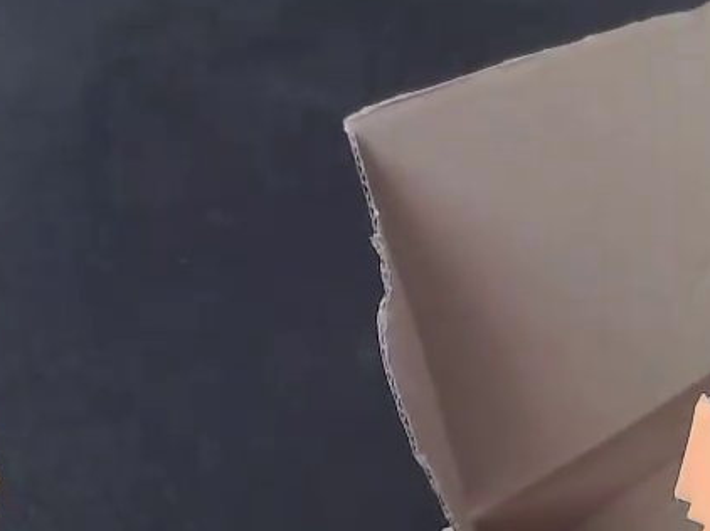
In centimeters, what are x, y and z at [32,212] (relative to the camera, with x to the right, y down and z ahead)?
(-17.0, -2.8, 46.7)

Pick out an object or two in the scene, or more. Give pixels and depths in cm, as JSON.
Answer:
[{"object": "cardboard box", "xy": [572, 232], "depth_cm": 28.1}]

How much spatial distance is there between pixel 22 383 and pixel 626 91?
29.0cm

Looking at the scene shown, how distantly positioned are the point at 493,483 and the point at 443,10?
1.271 ft

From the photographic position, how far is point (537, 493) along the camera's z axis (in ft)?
0.972

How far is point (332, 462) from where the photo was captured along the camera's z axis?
1.268 ft

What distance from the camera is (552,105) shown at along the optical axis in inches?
10.75

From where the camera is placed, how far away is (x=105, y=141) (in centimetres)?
50.2

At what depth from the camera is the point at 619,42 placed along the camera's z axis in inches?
11.09

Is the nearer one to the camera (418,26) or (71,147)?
(71,147)

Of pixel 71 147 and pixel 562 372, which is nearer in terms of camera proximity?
pixel 562 372

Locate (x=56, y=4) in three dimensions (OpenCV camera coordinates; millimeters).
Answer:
(-204, -180, 587)

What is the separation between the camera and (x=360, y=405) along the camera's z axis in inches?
15.92

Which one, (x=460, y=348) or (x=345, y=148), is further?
(x=345, y=148)

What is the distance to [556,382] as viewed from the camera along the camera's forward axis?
0.935 feet

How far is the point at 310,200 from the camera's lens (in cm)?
47.9

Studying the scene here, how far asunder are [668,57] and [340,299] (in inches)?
8.10

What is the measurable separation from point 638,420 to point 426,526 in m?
0.110
